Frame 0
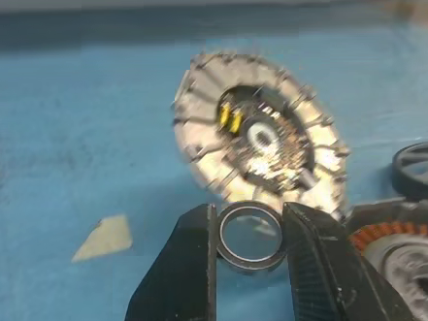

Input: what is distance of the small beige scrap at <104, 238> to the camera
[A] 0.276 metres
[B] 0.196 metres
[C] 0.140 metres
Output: B
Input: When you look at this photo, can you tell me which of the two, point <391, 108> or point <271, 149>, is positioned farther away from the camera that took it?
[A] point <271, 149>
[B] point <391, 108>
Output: B
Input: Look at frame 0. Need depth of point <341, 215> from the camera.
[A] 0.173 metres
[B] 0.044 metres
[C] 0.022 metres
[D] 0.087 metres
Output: A
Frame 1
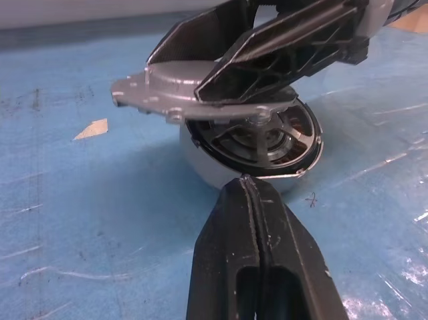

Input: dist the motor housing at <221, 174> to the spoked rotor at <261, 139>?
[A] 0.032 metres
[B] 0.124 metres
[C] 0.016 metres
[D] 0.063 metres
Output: A
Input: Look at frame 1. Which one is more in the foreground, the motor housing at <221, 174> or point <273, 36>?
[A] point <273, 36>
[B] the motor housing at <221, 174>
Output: A
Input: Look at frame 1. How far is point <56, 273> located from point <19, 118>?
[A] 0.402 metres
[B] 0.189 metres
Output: B
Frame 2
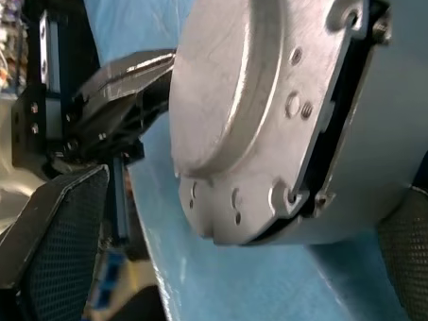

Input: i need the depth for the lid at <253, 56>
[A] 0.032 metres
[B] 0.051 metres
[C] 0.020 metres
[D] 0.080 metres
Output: D
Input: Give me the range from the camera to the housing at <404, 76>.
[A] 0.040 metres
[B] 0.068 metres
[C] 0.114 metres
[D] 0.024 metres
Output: B
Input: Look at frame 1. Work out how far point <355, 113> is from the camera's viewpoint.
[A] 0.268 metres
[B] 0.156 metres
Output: A
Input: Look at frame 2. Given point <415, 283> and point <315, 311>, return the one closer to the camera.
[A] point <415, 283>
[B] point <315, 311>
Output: A
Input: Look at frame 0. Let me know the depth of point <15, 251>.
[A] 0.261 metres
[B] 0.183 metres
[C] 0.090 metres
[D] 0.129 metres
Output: B
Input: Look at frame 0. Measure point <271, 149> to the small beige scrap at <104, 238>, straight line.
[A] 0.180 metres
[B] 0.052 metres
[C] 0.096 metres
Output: C
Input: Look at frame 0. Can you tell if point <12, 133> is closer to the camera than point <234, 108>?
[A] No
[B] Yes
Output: A
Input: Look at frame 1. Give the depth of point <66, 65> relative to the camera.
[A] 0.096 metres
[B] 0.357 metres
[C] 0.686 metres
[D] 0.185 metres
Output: B
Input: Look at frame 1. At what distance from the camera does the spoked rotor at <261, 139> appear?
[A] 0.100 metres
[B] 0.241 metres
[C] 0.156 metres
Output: C
